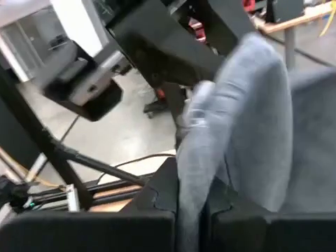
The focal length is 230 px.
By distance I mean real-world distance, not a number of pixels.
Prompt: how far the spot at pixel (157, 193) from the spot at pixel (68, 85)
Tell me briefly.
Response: Estimated: 0.102 m.

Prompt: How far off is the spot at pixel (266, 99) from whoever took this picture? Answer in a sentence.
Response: It's 0.093 m away.

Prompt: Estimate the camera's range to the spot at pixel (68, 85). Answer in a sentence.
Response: The camera is 0.138 m from the spot at pixel (68, 85).

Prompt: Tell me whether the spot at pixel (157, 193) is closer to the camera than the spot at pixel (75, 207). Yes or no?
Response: yes

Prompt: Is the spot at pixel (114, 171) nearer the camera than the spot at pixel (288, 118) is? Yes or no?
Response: no

